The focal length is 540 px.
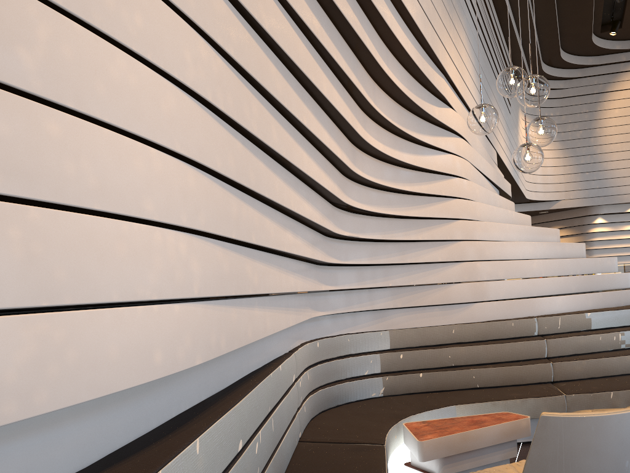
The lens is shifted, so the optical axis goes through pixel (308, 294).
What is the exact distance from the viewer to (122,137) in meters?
1.13

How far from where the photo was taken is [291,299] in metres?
2.93

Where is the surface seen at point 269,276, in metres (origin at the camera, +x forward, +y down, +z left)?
(2.23, -0.08, 0.16)

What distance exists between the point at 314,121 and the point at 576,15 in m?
9.29

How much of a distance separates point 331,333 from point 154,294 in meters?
3.03

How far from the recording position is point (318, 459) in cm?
288

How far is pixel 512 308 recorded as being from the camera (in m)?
4.89

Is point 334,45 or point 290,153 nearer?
point 290,153

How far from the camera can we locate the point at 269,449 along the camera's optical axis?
230 centimetres

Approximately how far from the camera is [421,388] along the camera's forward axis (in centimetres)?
442

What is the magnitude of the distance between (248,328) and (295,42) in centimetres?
115

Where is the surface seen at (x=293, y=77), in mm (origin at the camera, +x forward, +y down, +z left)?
(2238, -898, 62)

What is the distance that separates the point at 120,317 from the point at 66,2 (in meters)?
0.60

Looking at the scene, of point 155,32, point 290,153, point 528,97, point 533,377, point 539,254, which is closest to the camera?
point 155,32

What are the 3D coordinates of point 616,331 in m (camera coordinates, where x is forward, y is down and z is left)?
(4.95, 0.33, -2.81)

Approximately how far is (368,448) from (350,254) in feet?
4.82

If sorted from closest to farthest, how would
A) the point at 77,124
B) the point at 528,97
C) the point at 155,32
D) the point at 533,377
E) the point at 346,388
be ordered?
the point at 77,124 < the point at 155,32 < the point at 528,97 < the point at 346,388 < the point at 533,377

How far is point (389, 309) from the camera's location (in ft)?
14.8

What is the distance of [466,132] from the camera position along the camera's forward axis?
15.9ft

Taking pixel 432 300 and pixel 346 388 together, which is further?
pixel 432 300

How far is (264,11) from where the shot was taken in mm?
1851

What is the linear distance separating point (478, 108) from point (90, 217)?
2.50m
